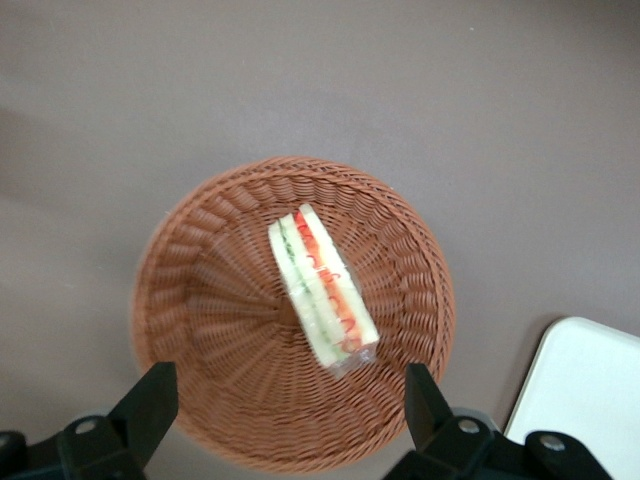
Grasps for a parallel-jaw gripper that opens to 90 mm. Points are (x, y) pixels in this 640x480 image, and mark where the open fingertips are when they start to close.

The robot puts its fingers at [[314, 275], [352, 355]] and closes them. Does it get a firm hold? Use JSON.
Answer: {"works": false, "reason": "slips"}

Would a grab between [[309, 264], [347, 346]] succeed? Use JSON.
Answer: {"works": false, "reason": "finger_hits_object"}

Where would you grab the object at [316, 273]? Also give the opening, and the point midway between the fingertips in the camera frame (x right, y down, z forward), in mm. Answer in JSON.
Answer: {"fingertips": [[275, 324], [380, 284]], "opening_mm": 89, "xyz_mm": [4, 47, 307]}

